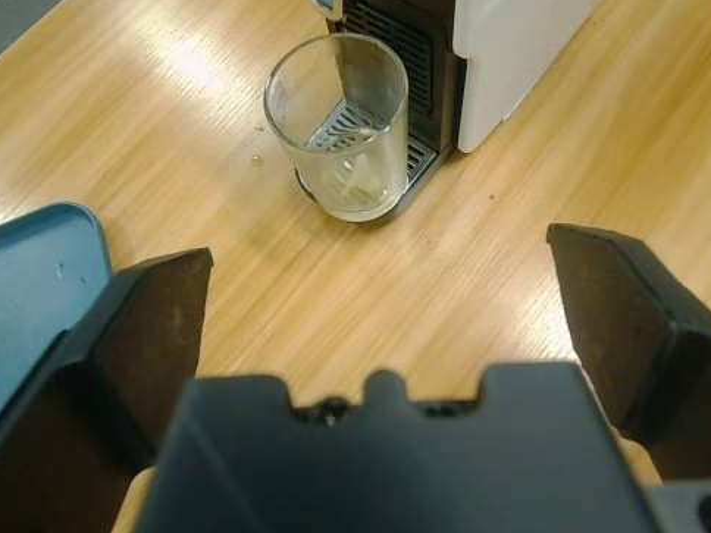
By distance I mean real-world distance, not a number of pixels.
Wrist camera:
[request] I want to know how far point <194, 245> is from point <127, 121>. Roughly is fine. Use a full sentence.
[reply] Taking depth into account, point <194, 245> and point <127, 121> are 135 mm apart.
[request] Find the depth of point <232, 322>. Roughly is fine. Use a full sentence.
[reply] The z-distance from the camera to point <232, 322> is 304 mm.
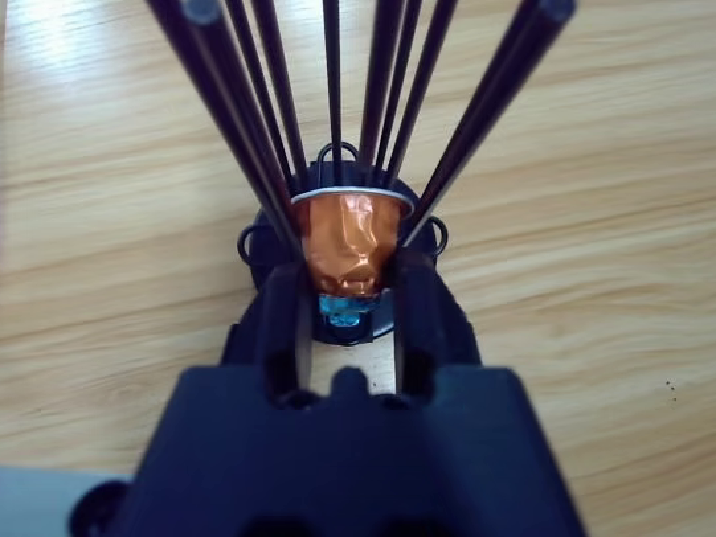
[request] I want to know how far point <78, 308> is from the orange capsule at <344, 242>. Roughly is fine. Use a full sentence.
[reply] Taking depth into account, point <78, 308> and the orange capsule at <344, 242> are 200 mm apart.
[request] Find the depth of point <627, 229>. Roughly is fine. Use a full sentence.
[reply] The z-distance from the camera to point <627, 229> is 252 mm.
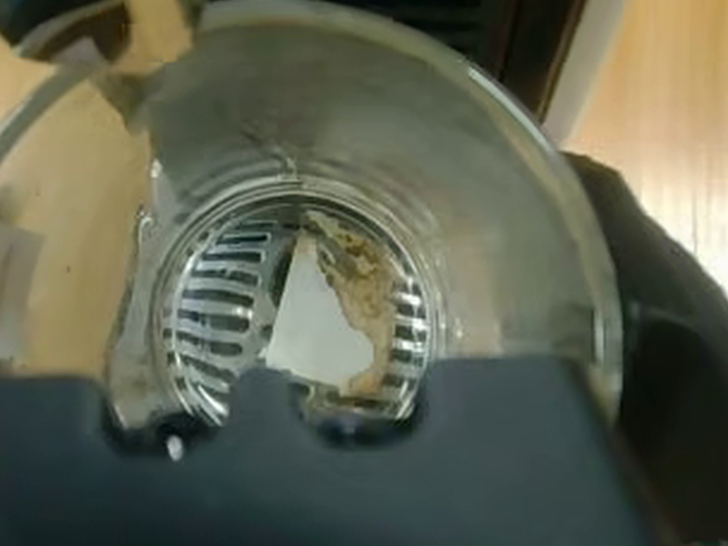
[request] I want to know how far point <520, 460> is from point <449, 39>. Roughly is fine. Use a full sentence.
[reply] Taking depth into account, point <520, 460> and point <449, 39> are 71 mm apart.
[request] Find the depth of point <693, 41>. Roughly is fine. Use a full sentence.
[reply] The z-distance from the camera to point <693, 41> is 205 mm.
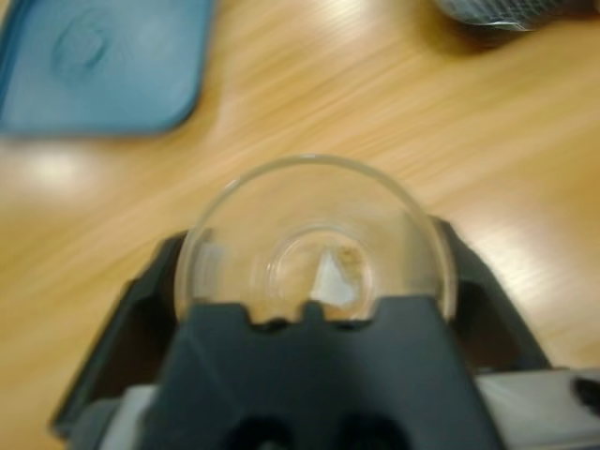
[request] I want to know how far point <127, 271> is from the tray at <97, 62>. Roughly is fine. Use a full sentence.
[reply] Taking depth into account, point <127, 271> and the tray at <97, 62> are 185 mm apart.
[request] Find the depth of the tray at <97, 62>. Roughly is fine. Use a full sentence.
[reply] The z-distance from the camera to the tray at <97, 62> is 236 mm.
